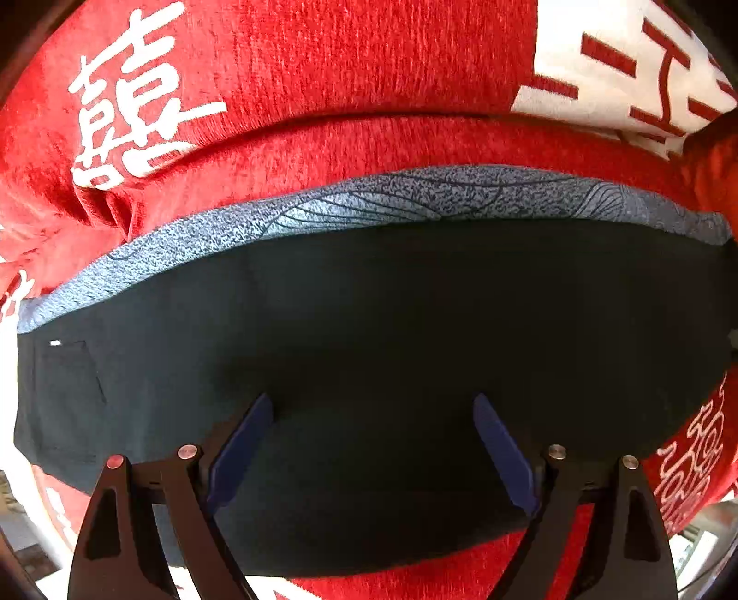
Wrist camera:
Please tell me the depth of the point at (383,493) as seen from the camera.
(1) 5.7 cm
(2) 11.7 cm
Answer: (2)
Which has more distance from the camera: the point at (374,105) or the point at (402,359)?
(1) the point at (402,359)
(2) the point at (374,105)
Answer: (2)
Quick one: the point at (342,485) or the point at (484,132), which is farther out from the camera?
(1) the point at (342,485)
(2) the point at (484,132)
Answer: (2)
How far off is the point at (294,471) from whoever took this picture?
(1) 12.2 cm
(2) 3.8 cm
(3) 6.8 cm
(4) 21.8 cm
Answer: (1)
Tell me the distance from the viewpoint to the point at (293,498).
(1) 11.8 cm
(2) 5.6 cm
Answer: (1)
